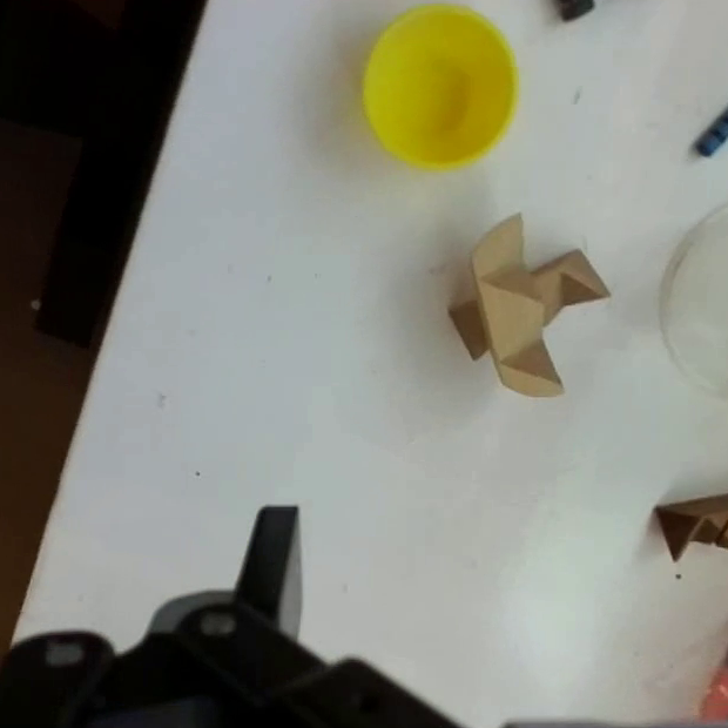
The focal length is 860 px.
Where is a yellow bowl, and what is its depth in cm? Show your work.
Location: (439, 87)
Endpoints: (362, 88), (518, 88)
Span in the image = 518 − 362 = 156 px
Real span ≈ 5.9 cm
Distance = focal length × real span ÷ span in the image = 860 × 5.9 ÷ 156 = 32.5 cm
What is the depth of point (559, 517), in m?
0.41
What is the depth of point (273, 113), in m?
0.35
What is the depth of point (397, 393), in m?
0.39
